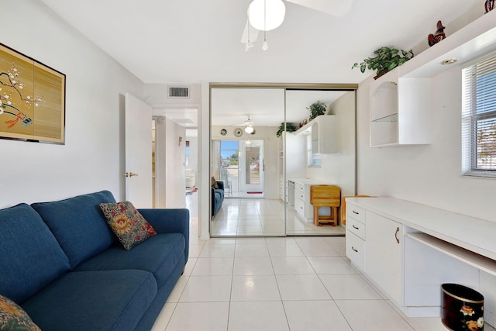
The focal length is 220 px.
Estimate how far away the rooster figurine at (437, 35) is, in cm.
184.3
